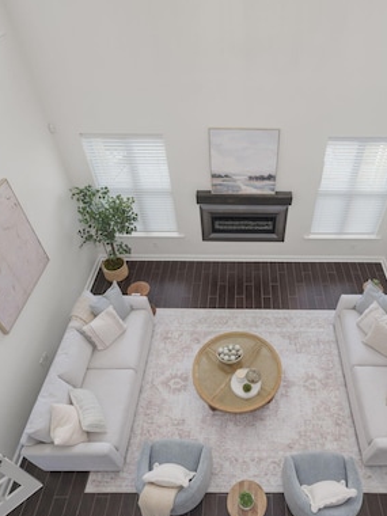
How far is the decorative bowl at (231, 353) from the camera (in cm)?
449.6
